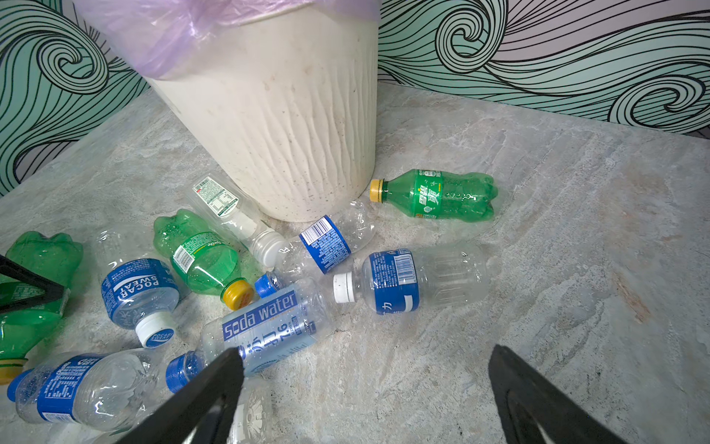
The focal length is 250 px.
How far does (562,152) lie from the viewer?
40.0 centimetres

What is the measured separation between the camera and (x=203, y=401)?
7.4 centimetres

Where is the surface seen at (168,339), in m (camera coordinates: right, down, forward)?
(-0.221, 0.128, 0.281)

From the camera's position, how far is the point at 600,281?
11.58 inches

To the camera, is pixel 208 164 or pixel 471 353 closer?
pixel 471 353

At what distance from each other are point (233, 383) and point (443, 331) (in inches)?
9.53

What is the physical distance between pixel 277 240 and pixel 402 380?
0.666 ft

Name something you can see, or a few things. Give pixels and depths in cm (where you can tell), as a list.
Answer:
- soda water bottle (265, 326)
- white-capped blue-labelled bottle (407, 280): 25.2 cm

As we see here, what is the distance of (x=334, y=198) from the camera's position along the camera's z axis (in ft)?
1.125

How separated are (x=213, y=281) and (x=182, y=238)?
0.068m

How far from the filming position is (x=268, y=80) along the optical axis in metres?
0.193

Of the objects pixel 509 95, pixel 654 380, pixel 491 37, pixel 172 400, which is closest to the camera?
pixel 172 400

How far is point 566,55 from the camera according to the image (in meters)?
0.413

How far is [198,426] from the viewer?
7.8 centimetres

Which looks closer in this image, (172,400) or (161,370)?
(172,400)

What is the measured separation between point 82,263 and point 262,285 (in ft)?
1.005

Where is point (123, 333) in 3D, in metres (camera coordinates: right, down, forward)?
(-0.299, 0.133, 0.309)

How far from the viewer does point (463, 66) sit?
19.05 inches
